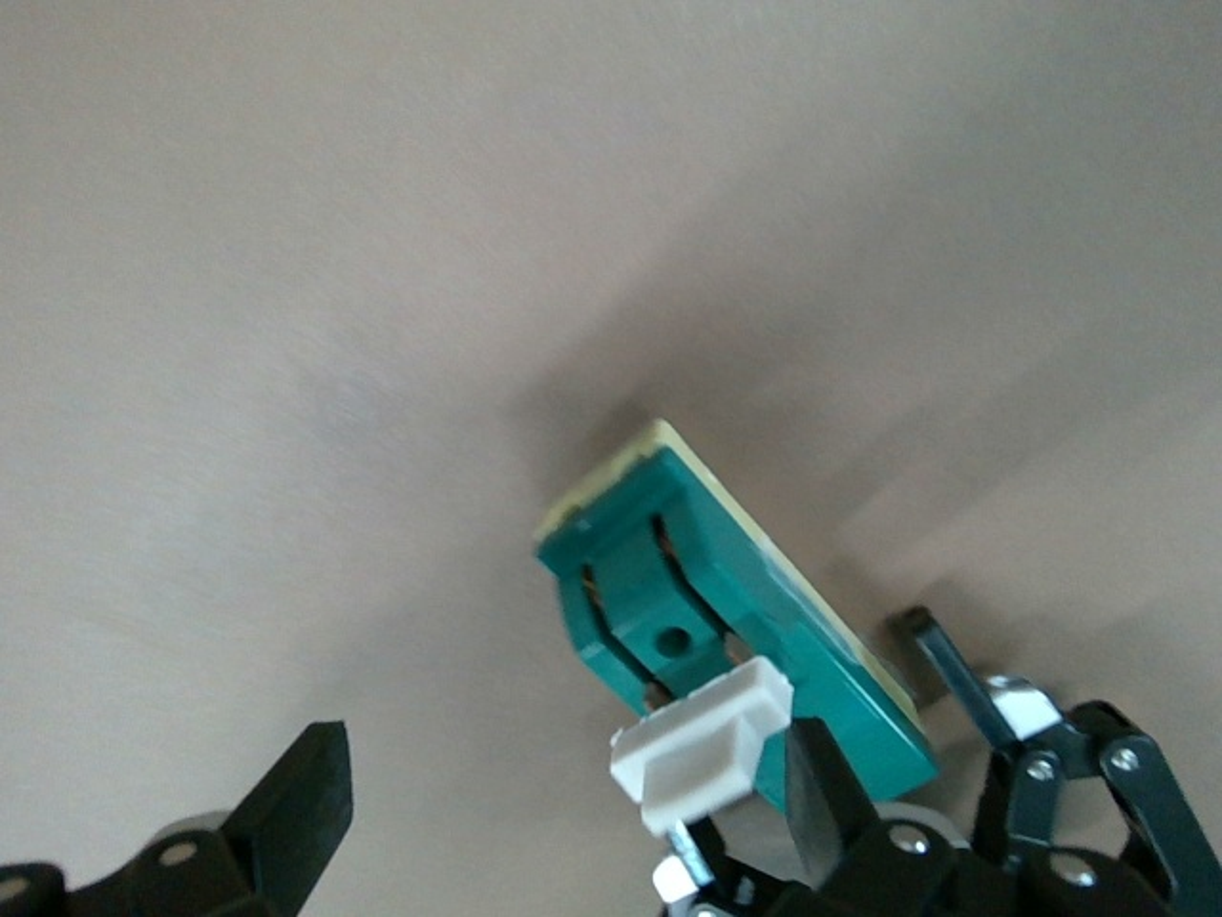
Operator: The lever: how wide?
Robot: about 2.4 cm
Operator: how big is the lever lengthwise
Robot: about 4.0 cm
